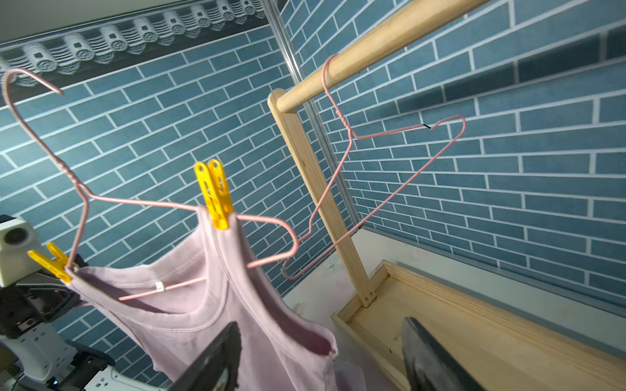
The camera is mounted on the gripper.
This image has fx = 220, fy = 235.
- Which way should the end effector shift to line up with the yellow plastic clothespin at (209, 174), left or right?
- I'd say left.
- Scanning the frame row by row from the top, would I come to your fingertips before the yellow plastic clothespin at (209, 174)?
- No.
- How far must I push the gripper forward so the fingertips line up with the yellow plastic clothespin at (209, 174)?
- 11.0 cm forward.
